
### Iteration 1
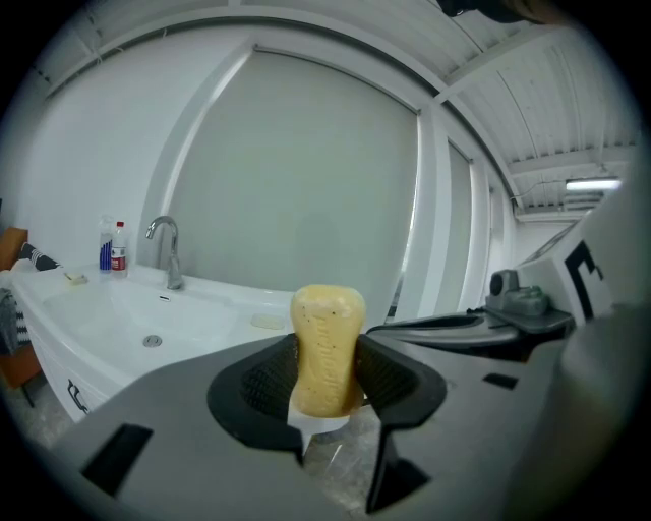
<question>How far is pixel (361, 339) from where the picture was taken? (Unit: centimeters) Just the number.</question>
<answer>10.0</answer>

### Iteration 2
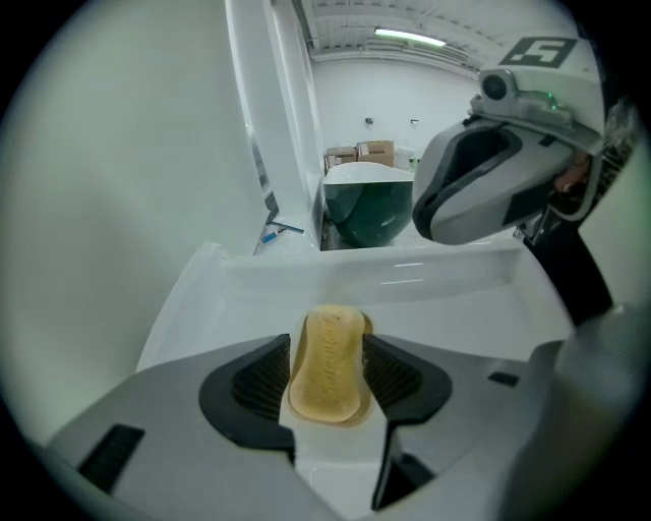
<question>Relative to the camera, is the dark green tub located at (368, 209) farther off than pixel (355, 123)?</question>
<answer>No</answer>
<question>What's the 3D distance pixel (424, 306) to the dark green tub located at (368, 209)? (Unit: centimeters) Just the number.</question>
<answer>78.3</answer>
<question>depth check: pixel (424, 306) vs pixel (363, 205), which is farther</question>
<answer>pixel (363, 205)</answer>
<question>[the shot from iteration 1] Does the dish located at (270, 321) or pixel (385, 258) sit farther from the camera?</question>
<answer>pixel (385, 258)</answer>
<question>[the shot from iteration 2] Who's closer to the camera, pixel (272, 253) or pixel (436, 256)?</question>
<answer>pixel (436, 256)</answer>
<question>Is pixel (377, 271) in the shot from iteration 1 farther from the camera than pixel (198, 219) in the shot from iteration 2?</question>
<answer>Yes</answer>
